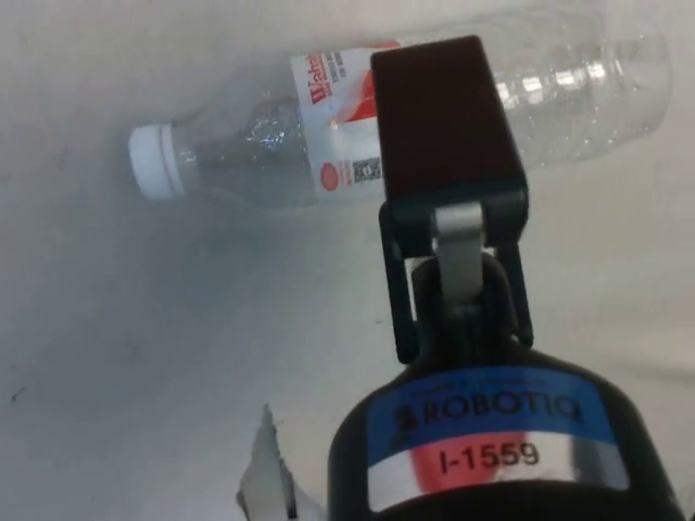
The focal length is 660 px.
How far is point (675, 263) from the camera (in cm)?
43.7
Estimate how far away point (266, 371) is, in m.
0.434
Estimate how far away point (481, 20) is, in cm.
30.2
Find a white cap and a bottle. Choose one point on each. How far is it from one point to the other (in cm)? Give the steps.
White cap: pixel (153, 157), depth ≈ 27.2 cm
Bottle: pixel (584, 86), depth ≈ 26.6 cm
Gap across the image ≈ 17.6 cm
Depth gap = 27.2 − 26.6 = 0.6 cm
Straight-line distance = √(gap across the image² + depth gap²) = √(17.6² + 0.6²) = 17.6 cm
